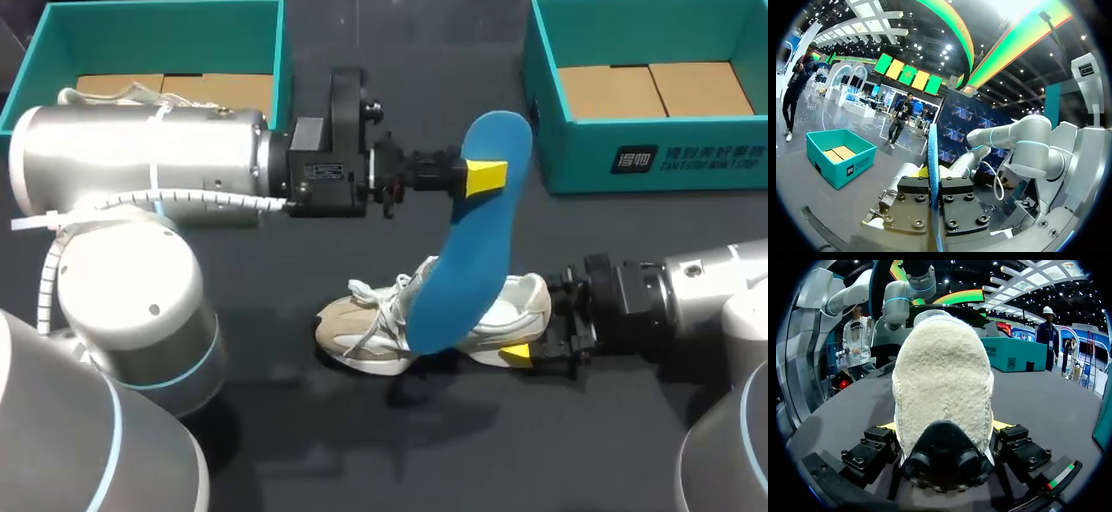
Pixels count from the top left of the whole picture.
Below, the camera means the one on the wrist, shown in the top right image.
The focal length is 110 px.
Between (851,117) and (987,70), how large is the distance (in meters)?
6.59

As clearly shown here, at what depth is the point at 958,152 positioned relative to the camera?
2.19 meters

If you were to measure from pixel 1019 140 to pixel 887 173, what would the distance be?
0.72 meters

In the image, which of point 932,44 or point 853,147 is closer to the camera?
point 853,147

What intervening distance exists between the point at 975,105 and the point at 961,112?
13.77 inches

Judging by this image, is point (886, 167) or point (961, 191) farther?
point (886, 167)

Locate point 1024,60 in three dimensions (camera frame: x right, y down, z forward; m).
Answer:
(3.834, -2.944, 3.267)

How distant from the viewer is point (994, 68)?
14.088ft

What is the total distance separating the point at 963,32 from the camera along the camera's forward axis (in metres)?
3.15

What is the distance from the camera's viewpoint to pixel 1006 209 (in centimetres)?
152.1

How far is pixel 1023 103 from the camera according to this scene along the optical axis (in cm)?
607.3

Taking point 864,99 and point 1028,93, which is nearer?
point 864,99

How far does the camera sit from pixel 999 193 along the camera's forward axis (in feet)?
7.06

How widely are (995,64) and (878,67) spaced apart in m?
6.89

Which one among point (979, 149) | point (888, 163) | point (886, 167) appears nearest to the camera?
point (979, 149)

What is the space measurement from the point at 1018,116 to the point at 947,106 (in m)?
7.21

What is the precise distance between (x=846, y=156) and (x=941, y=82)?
710.9 centimetres

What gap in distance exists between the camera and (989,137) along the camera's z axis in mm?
454

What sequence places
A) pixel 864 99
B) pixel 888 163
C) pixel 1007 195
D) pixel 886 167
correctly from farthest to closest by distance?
pixel 864 99 → pixel 1007 195 → pixel 888 163 → pixel 886 167

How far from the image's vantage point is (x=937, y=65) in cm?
637.3

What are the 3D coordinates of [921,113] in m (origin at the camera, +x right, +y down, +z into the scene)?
(-1.084, -0.699, 6.746)

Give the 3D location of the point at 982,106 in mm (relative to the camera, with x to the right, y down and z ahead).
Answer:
(880, -372, 2133)

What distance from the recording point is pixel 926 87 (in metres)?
6.94
